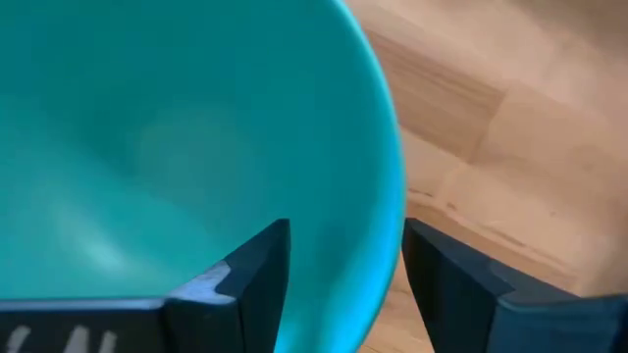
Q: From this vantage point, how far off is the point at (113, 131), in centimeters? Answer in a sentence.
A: The point at (113, 131) lies at roughly 13.6 cm from the camera.
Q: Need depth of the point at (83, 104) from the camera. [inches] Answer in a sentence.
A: The distance between the lens and the point at (83, 104) is 5.1 in.
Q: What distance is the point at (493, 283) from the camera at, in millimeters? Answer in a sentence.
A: The distance from the camera to the point at (493, 283) is 64 mm.
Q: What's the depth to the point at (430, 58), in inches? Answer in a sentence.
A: The point at (430, 58) sits 5.9 in from the camera.
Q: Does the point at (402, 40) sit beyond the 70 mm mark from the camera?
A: yes
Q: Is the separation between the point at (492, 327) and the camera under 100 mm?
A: yes
